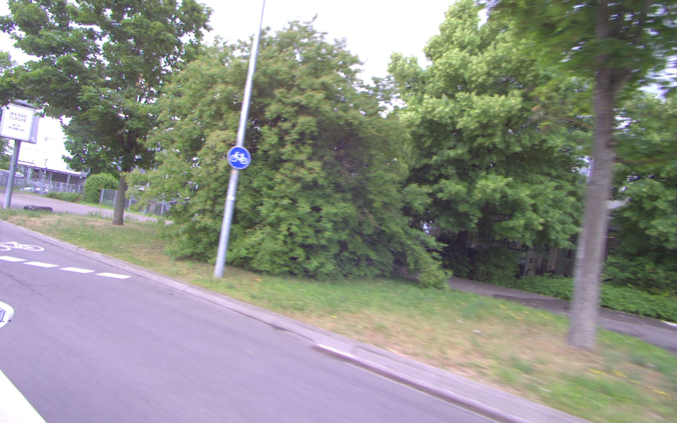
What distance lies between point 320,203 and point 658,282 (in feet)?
37.5

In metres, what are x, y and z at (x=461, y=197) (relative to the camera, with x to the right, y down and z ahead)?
(3.90, -0.71, 11.15)

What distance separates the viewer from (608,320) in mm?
8743

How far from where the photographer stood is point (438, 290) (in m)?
9.32

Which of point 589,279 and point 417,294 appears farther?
point 417,294

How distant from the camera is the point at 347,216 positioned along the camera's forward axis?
25.5 feet

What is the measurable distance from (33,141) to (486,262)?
64.7ft

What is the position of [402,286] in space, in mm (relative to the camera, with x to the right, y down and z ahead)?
(1395, 1424, 7814)

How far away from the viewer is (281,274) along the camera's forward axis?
7604mm

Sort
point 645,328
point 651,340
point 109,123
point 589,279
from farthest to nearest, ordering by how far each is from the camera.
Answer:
point 109,123 > point 645,328 > point 651,340 > point 589,279

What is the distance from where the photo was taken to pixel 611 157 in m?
5.09

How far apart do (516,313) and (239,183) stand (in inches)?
253

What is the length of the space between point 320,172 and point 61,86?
9.40m

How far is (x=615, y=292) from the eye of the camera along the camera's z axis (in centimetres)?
1154

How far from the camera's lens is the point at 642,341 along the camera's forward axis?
6528 mm

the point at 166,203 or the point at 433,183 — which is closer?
the point at 166,203

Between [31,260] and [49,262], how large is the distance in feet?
0.92

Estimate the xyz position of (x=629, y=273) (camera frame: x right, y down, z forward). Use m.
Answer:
(10.06, 1.76, 12.10)

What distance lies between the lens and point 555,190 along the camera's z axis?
12791 mm

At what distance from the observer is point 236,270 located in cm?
758

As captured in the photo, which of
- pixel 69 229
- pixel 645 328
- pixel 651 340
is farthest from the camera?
pixel 69 229

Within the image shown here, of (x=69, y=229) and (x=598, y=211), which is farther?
(x=69, y=229)

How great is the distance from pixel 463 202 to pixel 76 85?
12523 millimetres
